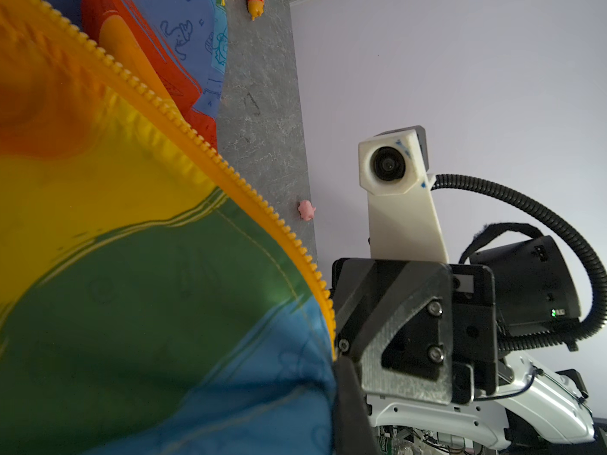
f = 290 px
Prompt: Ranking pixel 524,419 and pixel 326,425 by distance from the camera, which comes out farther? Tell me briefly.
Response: That's pixel 524,419.

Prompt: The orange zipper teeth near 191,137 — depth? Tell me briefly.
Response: About 9.0 centimeters from the camera.

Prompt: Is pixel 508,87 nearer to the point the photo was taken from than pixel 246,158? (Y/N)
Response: N

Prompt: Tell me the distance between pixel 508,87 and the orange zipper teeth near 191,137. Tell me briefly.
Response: Around 73.3 centimeters.

